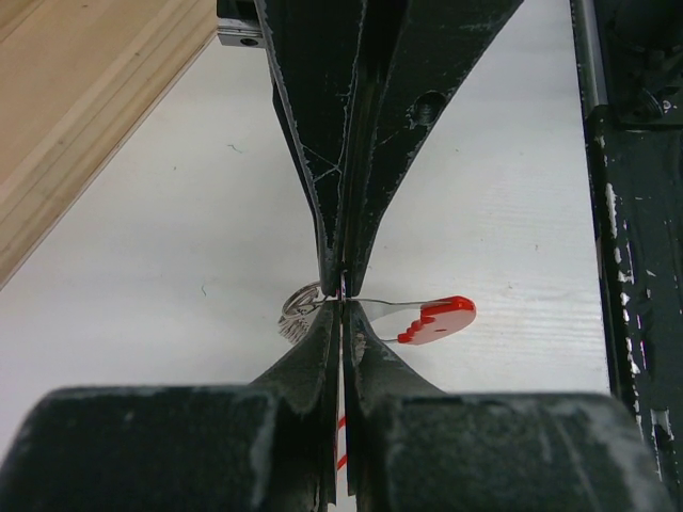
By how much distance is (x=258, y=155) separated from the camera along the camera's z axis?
1.239 feet

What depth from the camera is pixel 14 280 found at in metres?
0.361

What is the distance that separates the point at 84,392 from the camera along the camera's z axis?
34 millimetres

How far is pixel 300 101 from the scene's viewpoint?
9.1cm

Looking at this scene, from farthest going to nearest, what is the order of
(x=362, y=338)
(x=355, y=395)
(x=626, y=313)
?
(x=626, y=313) > (x=362, y=338) > (x=355, y=395)

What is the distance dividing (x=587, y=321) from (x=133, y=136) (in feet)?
1.401

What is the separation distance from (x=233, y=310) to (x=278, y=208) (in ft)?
0.307

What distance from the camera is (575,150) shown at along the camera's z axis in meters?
0.346

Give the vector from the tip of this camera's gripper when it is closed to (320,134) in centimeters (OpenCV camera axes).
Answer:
(-0.4, -4.8, -5.0)

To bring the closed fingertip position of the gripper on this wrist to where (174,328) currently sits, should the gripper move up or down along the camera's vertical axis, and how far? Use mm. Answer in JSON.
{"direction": "down", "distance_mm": 39}

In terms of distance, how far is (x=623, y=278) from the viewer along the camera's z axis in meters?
0.305

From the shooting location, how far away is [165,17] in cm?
37.7

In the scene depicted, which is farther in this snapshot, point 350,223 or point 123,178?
point 123,178

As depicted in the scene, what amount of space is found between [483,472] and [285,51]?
0.256ft

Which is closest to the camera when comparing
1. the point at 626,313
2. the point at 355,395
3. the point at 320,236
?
the point at 355,395

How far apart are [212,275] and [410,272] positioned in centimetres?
16.0

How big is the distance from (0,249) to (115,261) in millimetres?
91

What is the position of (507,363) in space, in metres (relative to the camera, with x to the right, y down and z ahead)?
(0.113, 0.077, 0.295)

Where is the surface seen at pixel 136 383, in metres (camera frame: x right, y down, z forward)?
(-0.163, 0.099, 0.318)

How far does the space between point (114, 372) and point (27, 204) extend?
161 millimetres

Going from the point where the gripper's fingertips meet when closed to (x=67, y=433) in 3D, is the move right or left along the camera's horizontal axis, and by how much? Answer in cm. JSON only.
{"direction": "left", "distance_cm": 1.9}

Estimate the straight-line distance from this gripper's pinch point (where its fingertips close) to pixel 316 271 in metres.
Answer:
0.186

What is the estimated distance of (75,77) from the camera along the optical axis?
0.431m

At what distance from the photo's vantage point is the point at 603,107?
0.354 m

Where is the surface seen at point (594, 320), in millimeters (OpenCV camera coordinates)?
(179, 47, 299)

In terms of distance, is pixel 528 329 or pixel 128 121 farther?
pixel 128 121

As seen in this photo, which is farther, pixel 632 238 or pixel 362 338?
pixel 632 238
